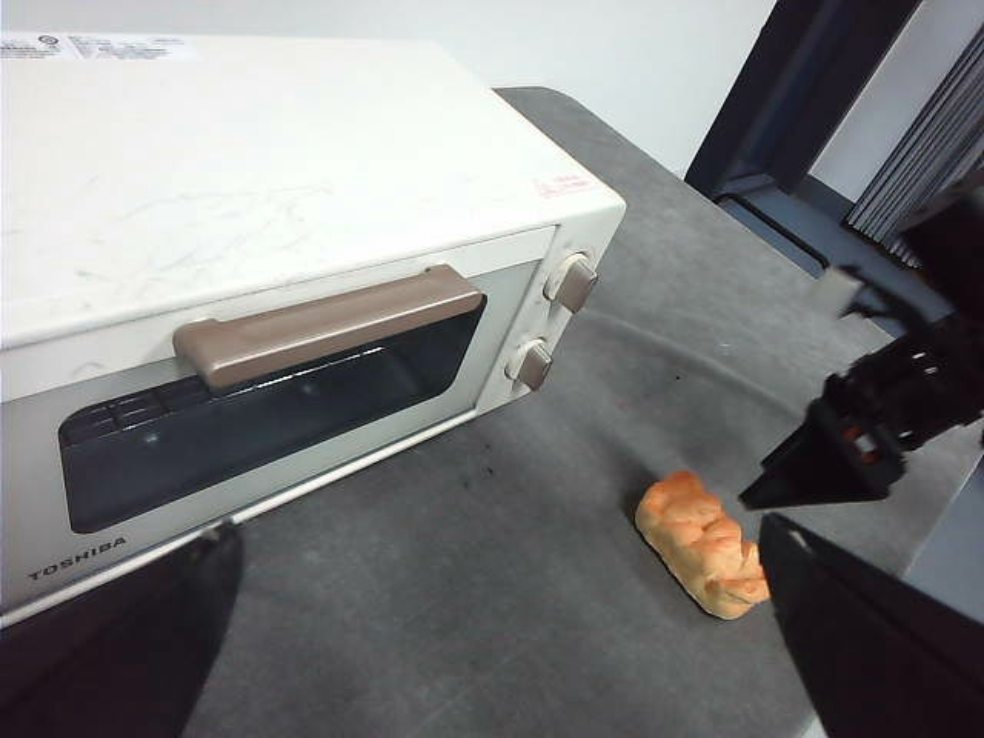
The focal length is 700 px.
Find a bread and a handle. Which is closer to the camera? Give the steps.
Bread: pixel (681, 518), depth ~ 48.8 cm
Handle: pixel (231, 352), depth ~ 25.6 cm
Depths: 25.6 < 48.8
Answer: handle
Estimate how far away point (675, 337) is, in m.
0.723
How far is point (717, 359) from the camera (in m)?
0.720
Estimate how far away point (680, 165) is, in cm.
170.1
